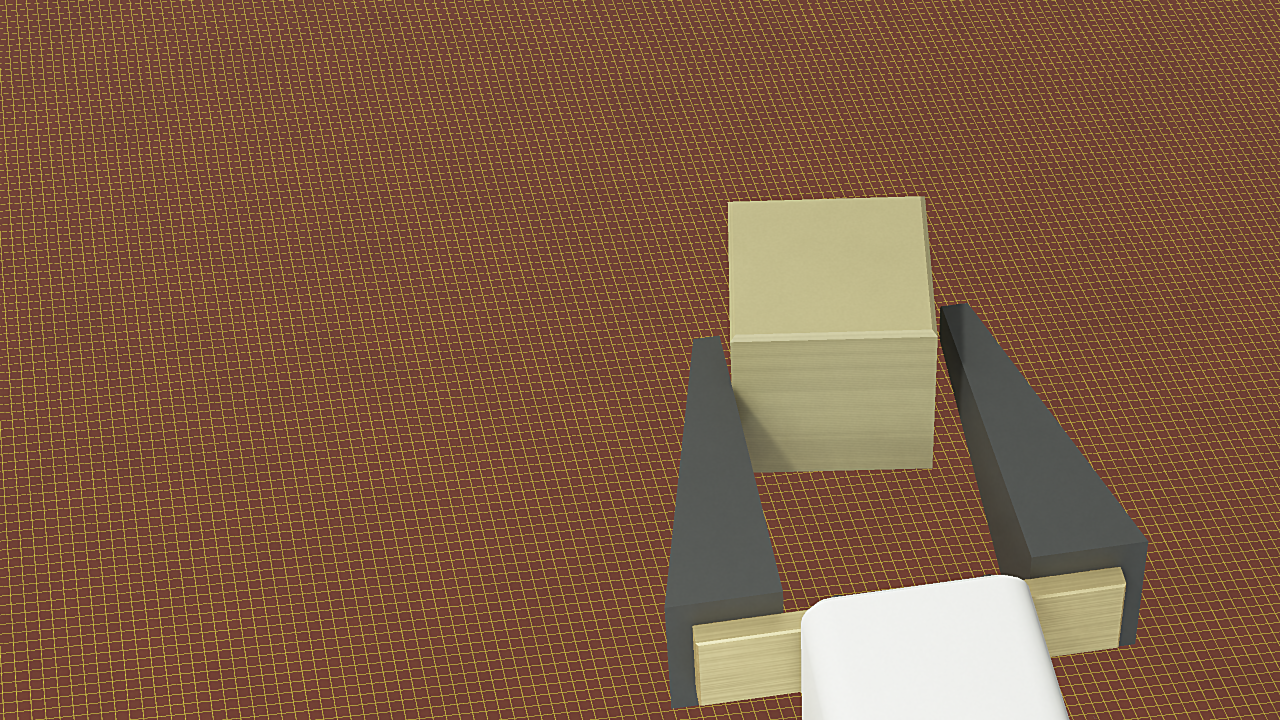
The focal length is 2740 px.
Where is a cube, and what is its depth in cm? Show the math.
Pixel: (833, 333)
Edges: (830, 199), (837, 470)
Apparent span = sqrt((837 - 830)**2 + (470 - 199)**2) = 271 px
Physical span ~ 6.8 cm
Depth = focal length * physical span / apparent span = 2740 * 6.8 / 271 = 68.8 cm
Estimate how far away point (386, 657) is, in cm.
187.3
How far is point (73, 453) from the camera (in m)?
2.003
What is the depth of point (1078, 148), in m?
2.384
